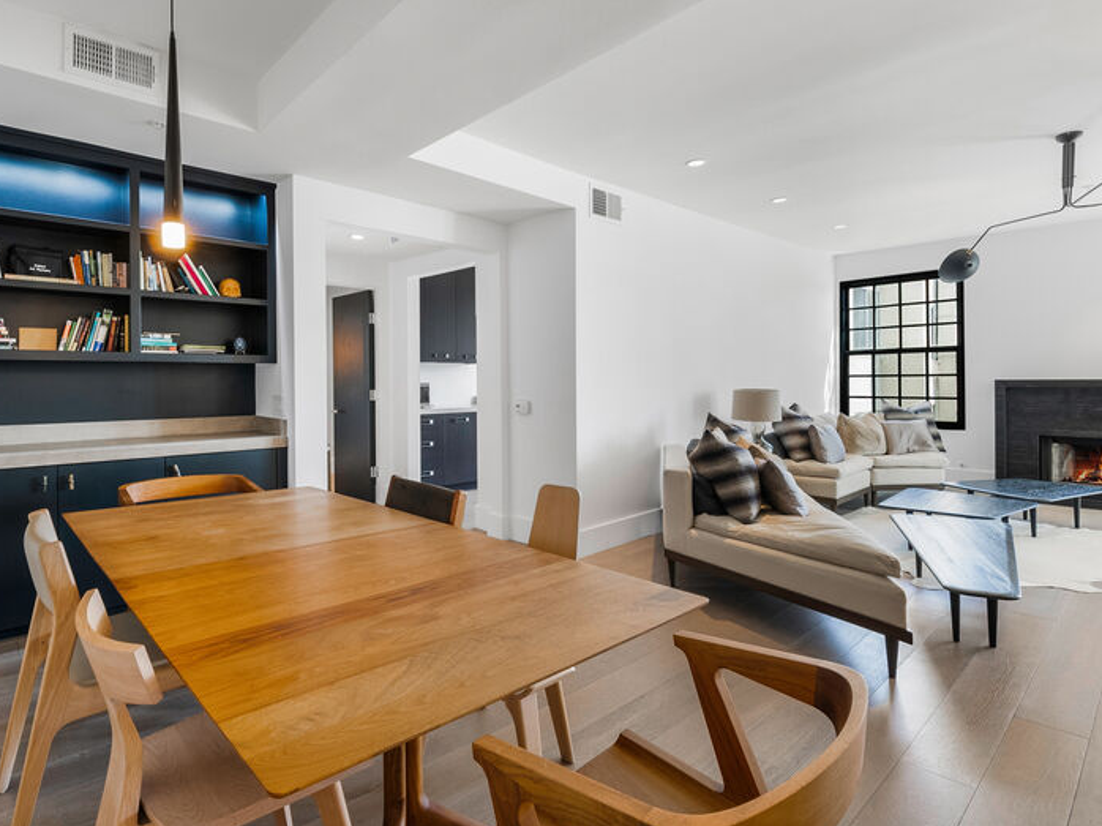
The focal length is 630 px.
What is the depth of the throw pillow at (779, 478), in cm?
343.8
